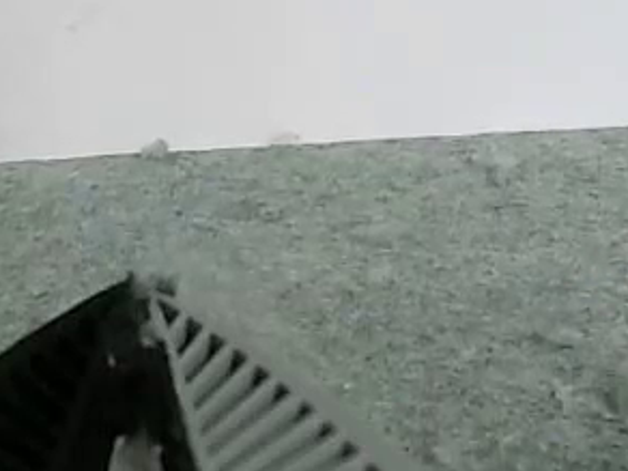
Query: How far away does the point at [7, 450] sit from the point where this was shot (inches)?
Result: The point at [7, 450] lies at roughly 4.0 in from the camera.
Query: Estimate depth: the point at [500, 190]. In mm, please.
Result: From the lens, the point at [500, 190] is about 432 mm away.
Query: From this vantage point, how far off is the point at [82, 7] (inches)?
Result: Looking through the camera, the point at [82, 7] is about 16.5 in away.
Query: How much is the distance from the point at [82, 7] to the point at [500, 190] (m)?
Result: The Euclidean distance from the point at [82, 7] to the point at [500, 190] measures 0.199 m.
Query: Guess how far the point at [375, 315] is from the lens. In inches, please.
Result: From the viewpoint of this photo, the point at [375, 315] is 14.0 in away.
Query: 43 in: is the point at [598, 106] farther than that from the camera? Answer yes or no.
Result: No
